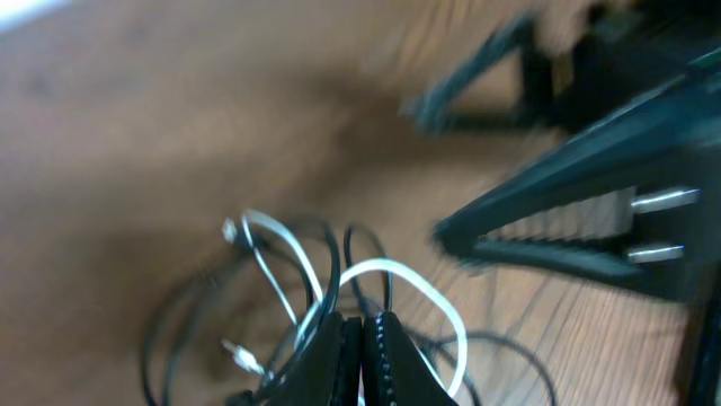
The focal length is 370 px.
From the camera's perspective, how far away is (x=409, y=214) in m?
0.350

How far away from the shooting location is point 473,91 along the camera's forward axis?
0.436 metres

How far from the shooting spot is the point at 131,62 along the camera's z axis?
380 mm

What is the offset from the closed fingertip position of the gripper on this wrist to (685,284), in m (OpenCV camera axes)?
(0.099, -0.009, 0.015)

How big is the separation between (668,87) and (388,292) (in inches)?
9.69

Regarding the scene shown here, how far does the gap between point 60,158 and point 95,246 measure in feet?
0.313

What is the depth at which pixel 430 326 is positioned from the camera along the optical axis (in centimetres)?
30.5

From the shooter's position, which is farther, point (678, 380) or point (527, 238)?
point (678, 380)

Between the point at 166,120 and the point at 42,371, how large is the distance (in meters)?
0.225

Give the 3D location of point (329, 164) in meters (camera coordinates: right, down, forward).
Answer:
(-0.033, -0.039, 0.361)

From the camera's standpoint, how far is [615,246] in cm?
11.9

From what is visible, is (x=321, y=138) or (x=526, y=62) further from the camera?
(x=321, y=138)

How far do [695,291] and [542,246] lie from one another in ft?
0.144

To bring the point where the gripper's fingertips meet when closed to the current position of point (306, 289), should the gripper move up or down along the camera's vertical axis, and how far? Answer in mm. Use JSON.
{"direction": "down", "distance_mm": 37}

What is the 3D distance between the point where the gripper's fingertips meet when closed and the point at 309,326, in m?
0.210

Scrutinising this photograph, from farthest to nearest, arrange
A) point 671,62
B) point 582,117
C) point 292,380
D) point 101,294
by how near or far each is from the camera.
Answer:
point 101,294
point 582,117
point 671,62
point 292,380

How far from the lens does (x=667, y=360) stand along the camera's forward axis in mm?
324

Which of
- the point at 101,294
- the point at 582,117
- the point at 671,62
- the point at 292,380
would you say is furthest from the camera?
the point at 101,294

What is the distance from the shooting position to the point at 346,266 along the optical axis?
31.7cm

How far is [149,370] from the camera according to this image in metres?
0.259

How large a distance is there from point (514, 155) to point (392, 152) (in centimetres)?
13.9

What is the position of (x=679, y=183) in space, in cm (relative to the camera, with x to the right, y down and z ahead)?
(8.1, -0.5, 9.3)

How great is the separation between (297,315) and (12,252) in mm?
225

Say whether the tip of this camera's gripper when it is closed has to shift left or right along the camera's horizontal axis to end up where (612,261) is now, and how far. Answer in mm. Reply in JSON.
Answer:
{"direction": "right", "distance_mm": 83}

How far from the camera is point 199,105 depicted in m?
0.369

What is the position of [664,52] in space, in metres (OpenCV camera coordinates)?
(0.095, -0.048, 0.114)
